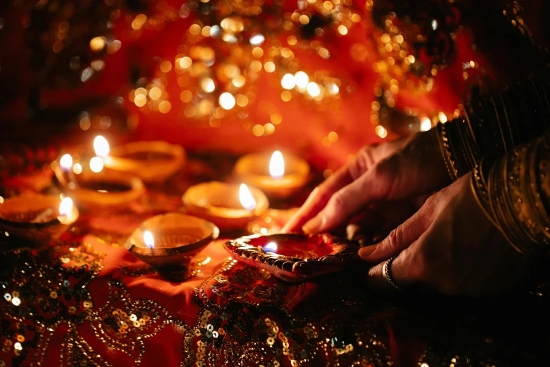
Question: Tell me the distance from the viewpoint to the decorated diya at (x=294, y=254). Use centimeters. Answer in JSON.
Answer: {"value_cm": 48.6}

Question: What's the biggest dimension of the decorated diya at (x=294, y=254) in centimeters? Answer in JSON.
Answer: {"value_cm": 8.7}

